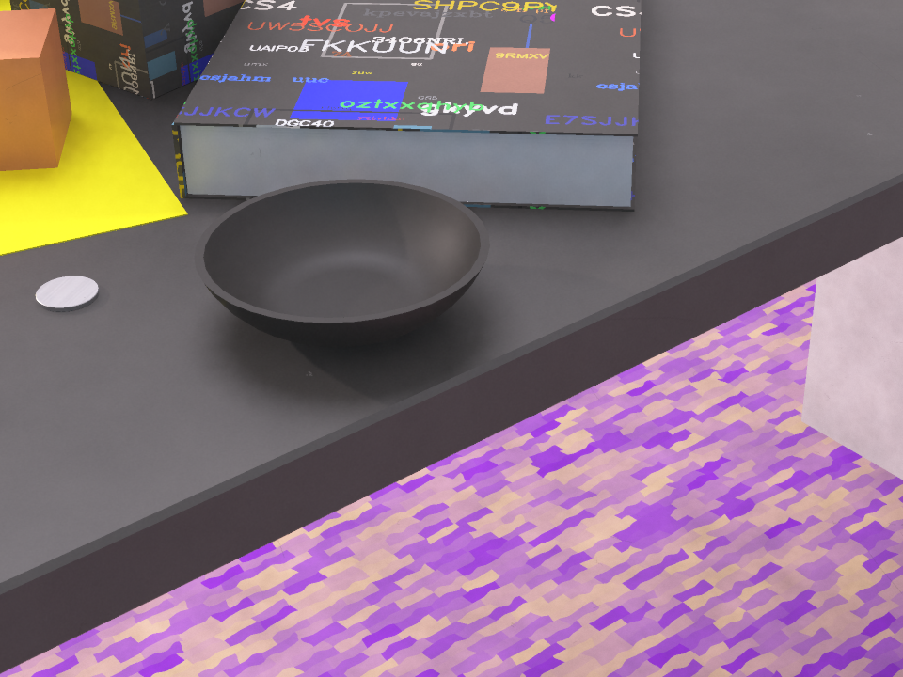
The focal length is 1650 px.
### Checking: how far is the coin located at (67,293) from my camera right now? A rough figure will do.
56 centimetres

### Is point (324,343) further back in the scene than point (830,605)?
No

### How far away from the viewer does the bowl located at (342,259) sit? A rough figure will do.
57 centimetres

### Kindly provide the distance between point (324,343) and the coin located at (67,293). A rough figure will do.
10 centimetres

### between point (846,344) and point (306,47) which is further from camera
Point (846,344)

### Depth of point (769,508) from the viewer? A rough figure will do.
157 centimetres

